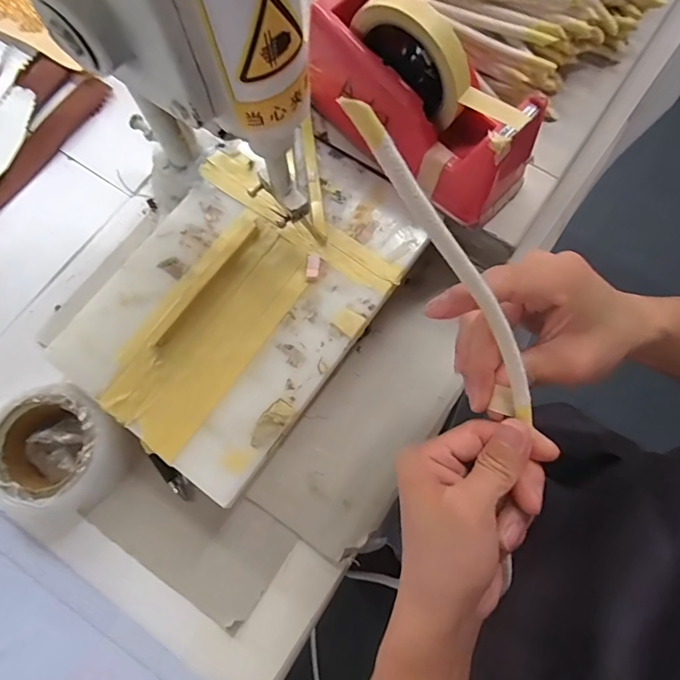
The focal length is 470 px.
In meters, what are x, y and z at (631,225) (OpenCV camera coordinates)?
(0.830, -0.325, 1.326)

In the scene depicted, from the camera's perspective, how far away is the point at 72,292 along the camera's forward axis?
0.458 metres

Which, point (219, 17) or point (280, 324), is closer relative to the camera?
point (219, 17)

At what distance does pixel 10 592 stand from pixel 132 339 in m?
0.231

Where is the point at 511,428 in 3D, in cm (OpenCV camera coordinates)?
(9.6, 4.9, 26.0)

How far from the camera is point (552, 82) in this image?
1.347ft

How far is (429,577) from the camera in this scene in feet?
0.814

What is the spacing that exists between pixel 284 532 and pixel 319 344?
0.535 ft

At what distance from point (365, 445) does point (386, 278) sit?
150 millimetres

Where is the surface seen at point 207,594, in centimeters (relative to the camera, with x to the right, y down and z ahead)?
(-10.8, 20.8, 38.1)

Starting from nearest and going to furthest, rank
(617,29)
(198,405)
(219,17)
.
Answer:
(219,17)
(198,405)
(617,29)

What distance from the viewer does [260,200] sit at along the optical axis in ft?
1.354

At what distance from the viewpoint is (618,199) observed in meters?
1.301

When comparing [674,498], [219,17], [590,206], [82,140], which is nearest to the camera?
[219,17]

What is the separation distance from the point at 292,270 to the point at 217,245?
68mm

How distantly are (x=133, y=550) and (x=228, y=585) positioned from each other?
8.7 centimetres

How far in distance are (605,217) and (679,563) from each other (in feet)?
4.289

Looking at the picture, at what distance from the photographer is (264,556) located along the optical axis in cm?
38.9

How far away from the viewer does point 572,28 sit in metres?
0.386

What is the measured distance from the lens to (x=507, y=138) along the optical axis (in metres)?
0.314

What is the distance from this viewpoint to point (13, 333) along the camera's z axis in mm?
447

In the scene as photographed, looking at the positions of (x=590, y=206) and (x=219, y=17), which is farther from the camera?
(x=590, y=206)
